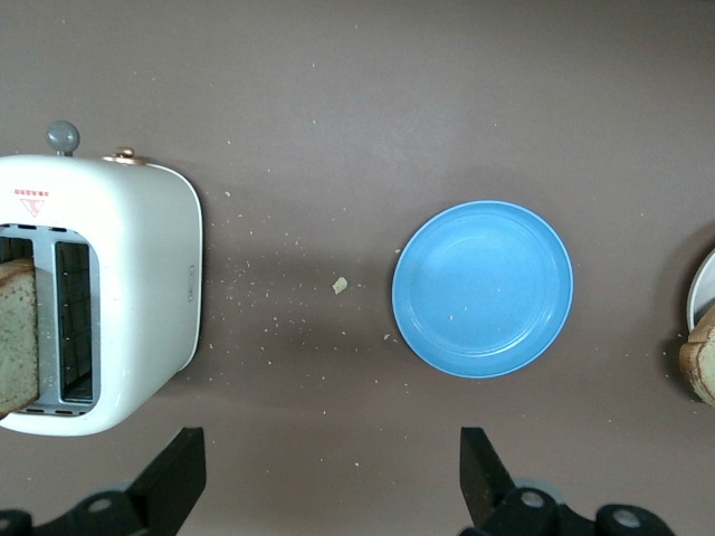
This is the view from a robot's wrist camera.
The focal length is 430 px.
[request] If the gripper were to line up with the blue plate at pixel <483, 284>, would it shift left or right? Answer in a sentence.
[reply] To center on the blue plate at pixel <483, 284>, the arm must translate right.
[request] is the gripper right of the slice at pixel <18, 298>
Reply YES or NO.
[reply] YES
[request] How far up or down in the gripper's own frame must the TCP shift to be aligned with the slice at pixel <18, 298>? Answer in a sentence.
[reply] The gripper's vertical error to the slice at pixel <18, 298>, expressed in its own frame, is 1.2 inches up.
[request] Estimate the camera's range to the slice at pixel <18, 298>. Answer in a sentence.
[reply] The slice at pixel <18, 298> lies at roughly 12.3 inches from the camera.
